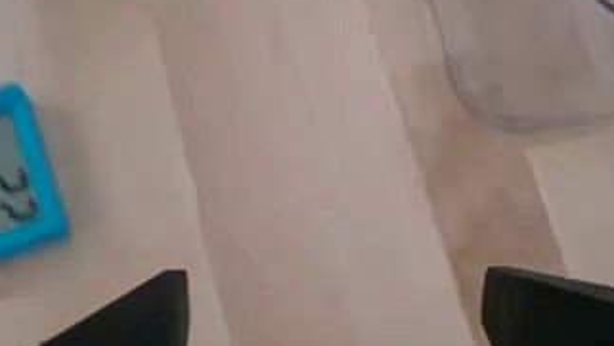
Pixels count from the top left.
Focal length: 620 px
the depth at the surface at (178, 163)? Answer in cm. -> 25.3
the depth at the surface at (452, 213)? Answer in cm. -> 26.1
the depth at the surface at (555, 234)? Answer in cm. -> 26.4
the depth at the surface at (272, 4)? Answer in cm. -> 27.8
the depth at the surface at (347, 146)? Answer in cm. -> 26.4
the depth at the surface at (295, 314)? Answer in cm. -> 24.2
